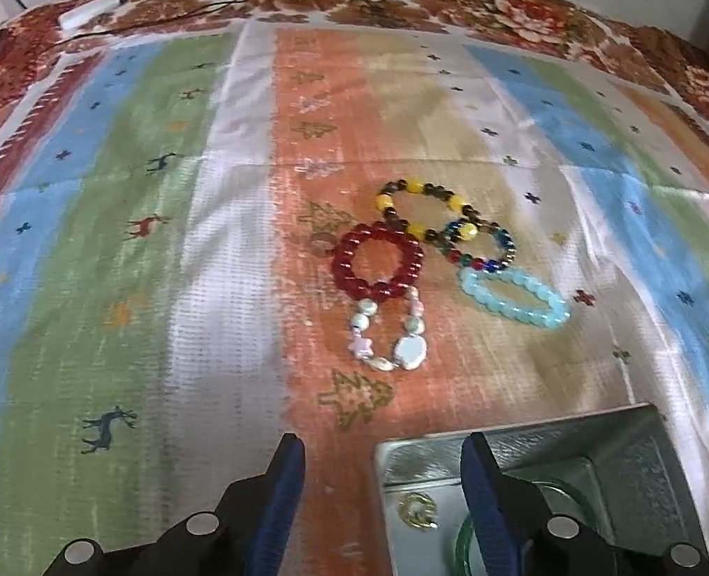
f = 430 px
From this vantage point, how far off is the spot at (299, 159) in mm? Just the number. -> 375
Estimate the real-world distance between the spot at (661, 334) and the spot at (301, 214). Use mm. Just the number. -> 302
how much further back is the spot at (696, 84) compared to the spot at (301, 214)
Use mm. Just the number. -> 459
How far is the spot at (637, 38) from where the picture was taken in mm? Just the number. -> 826
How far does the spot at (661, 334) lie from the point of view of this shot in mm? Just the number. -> 279
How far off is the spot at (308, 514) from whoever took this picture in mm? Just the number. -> 186
